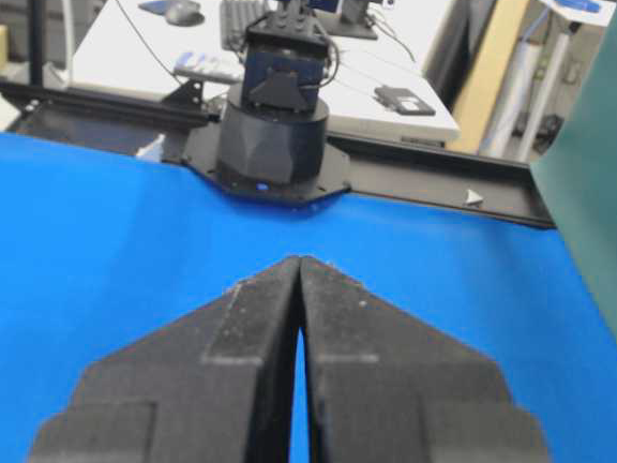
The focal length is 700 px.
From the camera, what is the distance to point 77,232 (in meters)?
0.650

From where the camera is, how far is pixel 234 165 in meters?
0.797

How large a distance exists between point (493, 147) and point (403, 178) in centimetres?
206.6

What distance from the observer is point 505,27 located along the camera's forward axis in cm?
259.0

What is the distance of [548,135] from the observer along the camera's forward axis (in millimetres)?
2734

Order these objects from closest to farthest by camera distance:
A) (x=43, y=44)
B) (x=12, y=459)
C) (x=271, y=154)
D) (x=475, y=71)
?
(x=12, y=459)
(x=271, y=154)
(x=43, y=44)
(x=475, y=71)

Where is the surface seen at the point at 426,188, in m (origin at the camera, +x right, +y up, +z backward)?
(0.149, 0.055, -0.883)

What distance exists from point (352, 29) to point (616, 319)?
3.702 ft

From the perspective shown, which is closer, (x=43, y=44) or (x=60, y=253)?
(x=60, y=253)

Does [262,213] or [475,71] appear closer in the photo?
[262,213]

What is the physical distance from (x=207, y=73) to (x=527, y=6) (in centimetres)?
188.3

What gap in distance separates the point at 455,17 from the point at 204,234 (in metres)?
2.112

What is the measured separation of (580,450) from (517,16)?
7.593ft

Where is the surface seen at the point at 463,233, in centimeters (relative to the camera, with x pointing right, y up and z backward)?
(17.8, -0.2, -80.4)

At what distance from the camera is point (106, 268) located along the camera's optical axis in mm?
616

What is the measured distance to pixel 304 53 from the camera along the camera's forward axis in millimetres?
749

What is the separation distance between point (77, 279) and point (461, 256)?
15.75 inches

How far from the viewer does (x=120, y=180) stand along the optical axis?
2.462 ft

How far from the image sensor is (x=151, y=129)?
0.888 meters

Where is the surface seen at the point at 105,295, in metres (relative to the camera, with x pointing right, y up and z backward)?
(-0.171, -0.054, -0.584)

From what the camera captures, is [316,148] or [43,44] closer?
[316,148]

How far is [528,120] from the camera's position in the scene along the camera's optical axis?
8.483 feet

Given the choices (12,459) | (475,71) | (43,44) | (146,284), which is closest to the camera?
(12,459)
